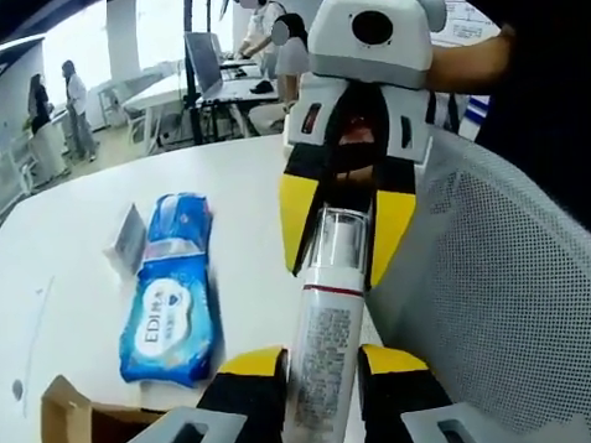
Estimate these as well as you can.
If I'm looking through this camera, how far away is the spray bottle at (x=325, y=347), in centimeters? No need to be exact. 10 cm
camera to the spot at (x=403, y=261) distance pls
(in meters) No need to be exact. 0.29 m
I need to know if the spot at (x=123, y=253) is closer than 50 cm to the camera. Yes
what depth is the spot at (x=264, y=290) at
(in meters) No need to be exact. 0.34 m
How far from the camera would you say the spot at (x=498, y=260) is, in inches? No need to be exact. 7 in
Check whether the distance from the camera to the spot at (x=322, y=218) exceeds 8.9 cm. Yes
